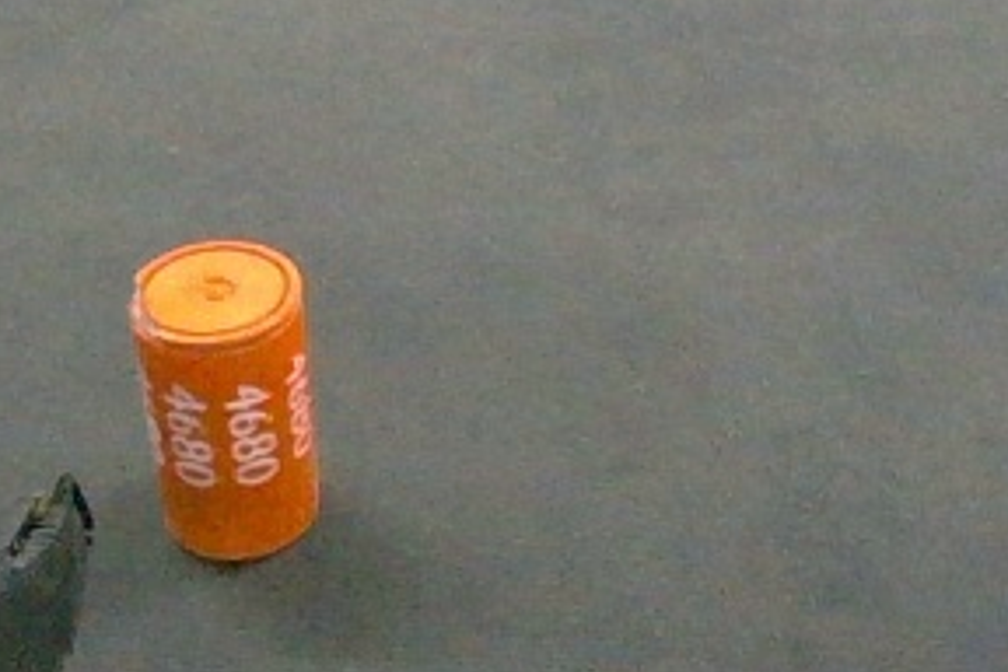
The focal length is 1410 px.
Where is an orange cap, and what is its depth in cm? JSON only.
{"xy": [225, 404], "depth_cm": 36.9}
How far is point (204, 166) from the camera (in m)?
0.60
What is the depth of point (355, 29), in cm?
73.6
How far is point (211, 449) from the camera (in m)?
0.38
